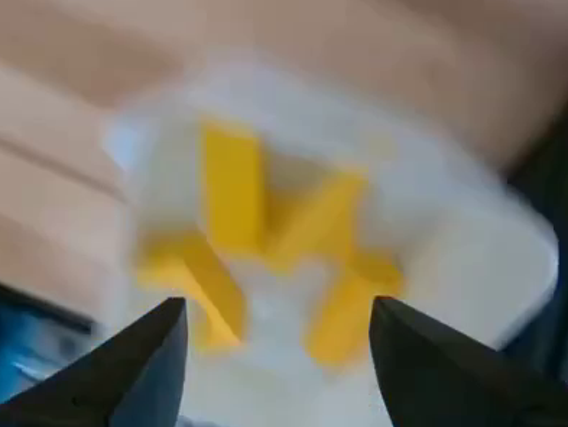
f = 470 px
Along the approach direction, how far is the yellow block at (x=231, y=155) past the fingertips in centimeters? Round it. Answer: roughly 11 cm
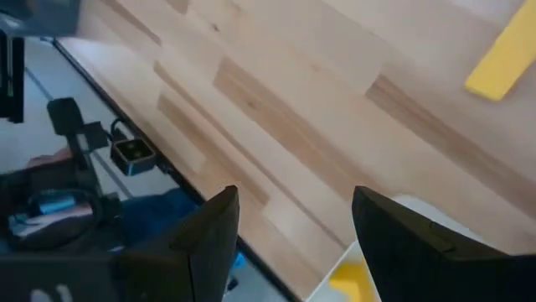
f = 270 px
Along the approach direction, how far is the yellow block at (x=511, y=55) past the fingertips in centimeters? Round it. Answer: roughly 9 cm
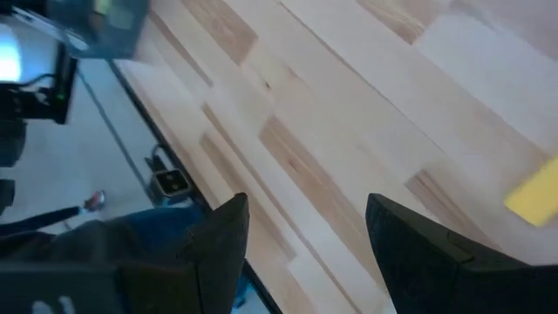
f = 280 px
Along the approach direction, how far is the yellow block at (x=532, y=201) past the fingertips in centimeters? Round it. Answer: roughly 7 cm
